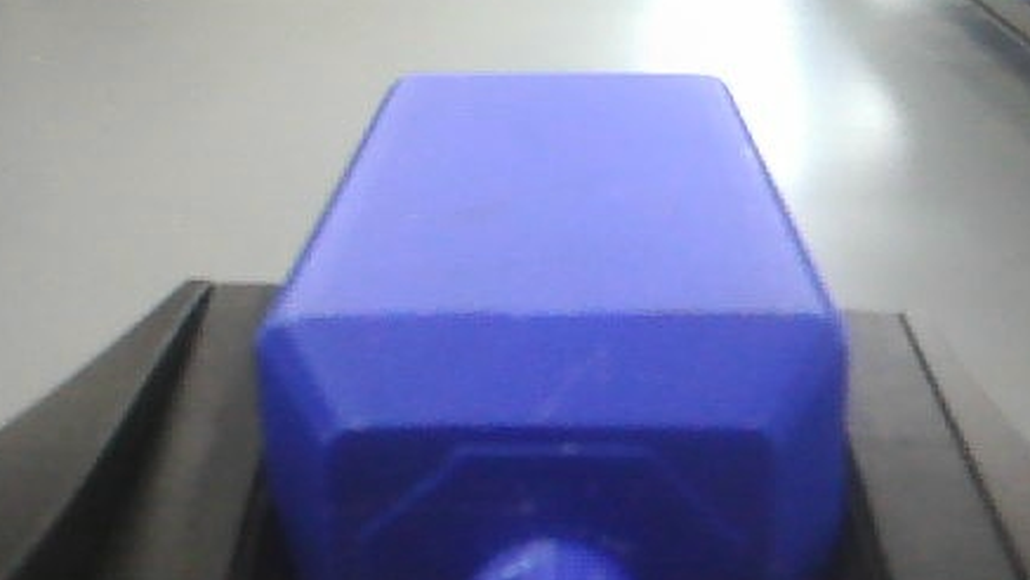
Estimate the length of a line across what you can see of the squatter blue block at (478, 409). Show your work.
Real size ≈ 4.1 cm
Edges: (265, 409), (842, 409)
Size in the image = 842 - 265 = 577 px
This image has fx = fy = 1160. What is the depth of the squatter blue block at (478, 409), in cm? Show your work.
Distance from the camera = focal length × real size / size in the image = 1160 × 4.1 / 577 = 8.2 cm
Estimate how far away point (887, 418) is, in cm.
9.1
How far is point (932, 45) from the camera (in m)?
2.740
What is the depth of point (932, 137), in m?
2.317
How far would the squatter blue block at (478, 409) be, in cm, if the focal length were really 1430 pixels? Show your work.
Distance from the camera = focal length × real size / size in the image = 1430 × 4.1 / 577 = 10.2 cm
